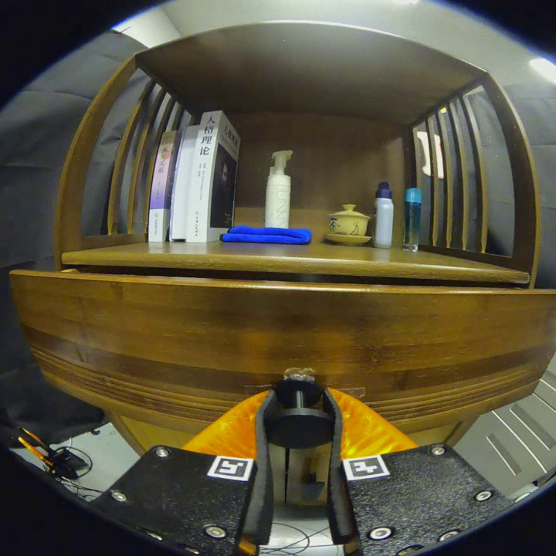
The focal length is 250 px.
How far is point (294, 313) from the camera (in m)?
0.143
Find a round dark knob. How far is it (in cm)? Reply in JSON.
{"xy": [299, 414], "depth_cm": 11.1}
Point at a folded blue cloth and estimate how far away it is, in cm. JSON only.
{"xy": [267, 235], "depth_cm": 38.8}
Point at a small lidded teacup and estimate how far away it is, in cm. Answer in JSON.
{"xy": [349, 224], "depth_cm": 41.5}
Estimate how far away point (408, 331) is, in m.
0.148
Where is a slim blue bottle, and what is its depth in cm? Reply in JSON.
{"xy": [412, 219], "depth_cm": 44.5}
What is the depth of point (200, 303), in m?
0.141
